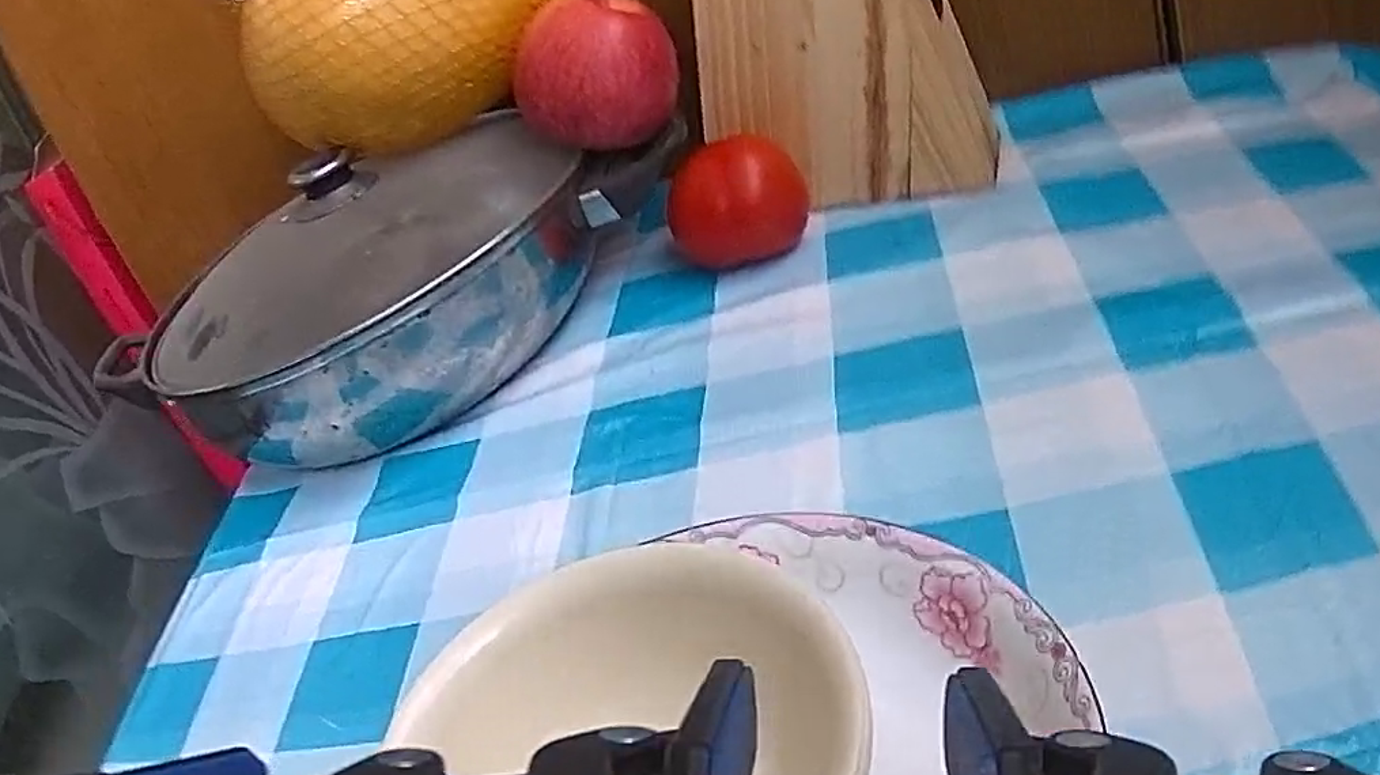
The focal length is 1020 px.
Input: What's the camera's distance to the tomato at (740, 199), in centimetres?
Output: ~47.2 cm.
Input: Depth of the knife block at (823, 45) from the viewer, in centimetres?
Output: ~47.2 cm.
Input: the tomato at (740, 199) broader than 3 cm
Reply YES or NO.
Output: YES.
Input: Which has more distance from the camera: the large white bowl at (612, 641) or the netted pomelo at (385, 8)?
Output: The netted pomelo.
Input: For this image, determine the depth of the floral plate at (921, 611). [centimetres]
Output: ~26.2 cm.
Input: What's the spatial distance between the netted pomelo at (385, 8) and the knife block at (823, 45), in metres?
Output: ~0.213 m.
